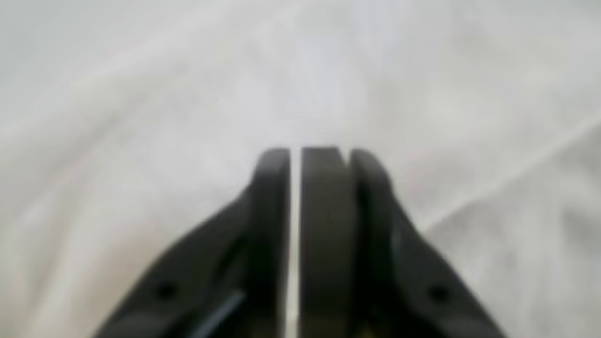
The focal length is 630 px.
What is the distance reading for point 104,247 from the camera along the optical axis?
15.1 centimetres

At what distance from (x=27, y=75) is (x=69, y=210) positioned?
0.112 ft

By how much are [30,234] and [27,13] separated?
54 millimetres

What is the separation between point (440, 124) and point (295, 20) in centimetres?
4.5

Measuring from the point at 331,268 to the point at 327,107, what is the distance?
7.4 cm

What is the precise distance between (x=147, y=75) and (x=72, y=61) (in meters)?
0.018

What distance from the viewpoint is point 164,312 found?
0.265 feet

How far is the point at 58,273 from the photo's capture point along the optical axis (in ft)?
0.496

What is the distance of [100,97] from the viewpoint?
158 millimetres

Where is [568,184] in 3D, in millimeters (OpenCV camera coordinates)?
(66, 4, 156)

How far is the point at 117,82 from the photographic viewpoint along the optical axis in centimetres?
15.9

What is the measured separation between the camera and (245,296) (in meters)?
0.089

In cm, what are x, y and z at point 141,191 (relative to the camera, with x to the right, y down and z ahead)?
(-3.9, 0.6, 15.4)

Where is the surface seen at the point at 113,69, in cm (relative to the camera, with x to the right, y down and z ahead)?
(-4.6, -2.4, 15.9)

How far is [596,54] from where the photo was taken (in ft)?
0.527

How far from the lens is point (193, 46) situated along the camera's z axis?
0.162 m

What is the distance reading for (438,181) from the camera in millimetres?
154
